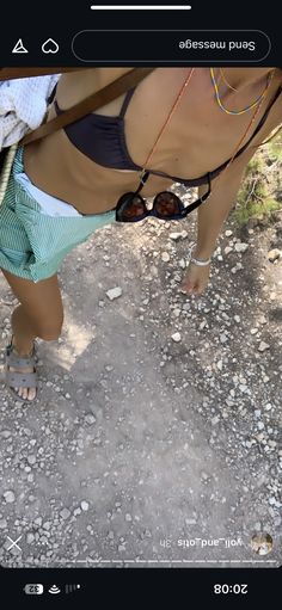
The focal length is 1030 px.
(1) Does the grey sandal at pixel x=18, y=375 measure less than 0.2 m from side to side? (yes/no)
Solution: yes
